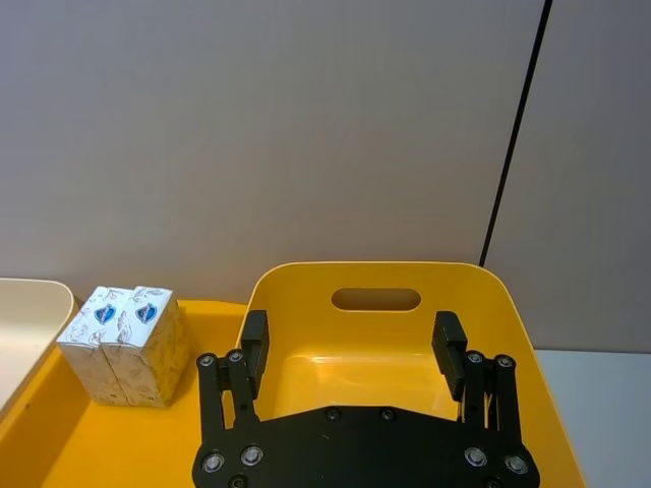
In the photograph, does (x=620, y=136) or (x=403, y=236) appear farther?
(x=403, y=236)

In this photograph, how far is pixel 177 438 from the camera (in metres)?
0.349

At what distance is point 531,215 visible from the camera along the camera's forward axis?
30.3cm

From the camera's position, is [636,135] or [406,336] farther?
[406,336]

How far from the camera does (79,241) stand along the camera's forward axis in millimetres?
368

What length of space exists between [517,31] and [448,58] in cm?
3.9

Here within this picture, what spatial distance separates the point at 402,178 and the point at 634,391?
29.9 centimetres

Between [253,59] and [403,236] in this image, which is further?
[403,236]

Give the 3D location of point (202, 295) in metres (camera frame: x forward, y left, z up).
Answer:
(0.398, 0.124, -0.051)

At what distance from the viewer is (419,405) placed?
365mm

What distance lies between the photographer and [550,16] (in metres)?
0.217

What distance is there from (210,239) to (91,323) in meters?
0.116

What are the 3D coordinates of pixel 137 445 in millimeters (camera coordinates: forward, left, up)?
(346, 165, -177)

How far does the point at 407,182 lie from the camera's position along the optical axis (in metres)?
0.295

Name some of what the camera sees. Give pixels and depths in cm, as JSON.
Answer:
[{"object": "big yellow bin", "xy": [376, 272], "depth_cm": 34.7}]

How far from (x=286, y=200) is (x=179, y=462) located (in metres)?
0.238

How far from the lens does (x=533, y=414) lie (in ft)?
0.850

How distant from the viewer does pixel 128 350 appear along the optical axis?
30.7 cm
